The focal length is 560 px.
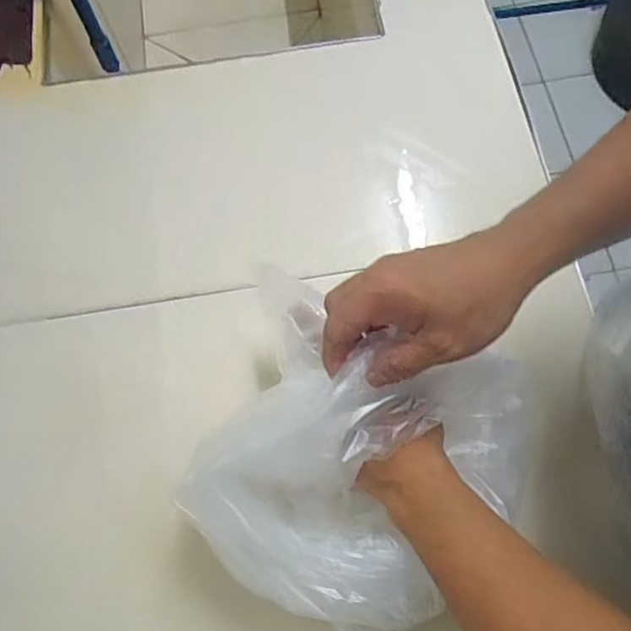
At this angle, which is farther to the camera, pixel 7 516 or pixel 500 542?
pixel 7 516

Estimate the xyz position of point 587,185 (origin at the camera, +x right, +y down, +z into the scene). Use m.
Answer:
(0.154, -0.072, 0.317)

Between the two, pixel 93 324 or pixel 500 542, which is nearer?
pixel 500 542

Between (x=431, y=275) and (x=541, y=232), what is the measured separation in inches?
2.60

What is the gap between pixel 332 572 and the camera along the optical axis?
0.368m

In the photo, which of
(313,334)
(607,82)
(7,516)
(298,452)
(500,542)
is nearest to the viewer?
(500,542)

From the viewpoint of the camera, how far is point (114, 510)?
54.3 centimetres

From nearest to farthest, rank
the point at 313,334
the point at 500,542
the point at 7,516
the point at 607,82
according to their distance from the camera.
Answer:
the point at 500,542 < the point at 313,334 < the point at 7,516 < the point at 607,82

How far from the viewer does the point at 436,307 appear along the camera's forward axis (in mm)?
328

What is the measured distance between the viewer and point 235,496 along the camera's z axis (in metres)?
0.394

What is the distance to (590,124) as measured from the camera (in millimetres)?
1935

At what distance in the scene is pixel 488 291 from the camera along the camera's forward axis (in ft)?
1.063

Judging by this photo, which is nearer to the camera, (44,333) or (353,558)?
(353,558)

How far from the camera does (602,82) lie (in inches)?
73.79

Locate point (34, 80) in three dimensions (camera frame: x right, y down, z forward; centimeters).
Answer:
(-32.6, -27.1, 67.6)

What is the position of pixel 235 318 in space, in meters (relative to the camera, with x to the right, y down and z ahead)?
(-0.076, 0.004, 0.541)

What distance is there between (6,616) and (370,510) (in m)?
0.337

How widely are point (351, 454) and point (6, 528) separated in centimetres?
36.0

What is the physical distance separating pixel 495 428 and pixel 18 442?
1.436 feet

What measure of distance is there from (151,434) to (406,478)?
0.298 m

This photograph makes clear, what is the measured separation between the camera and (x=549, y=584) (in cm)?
29.5

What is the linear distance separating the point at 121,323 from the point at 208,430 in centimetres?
13.6

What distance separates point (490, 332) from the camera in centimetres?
32.9
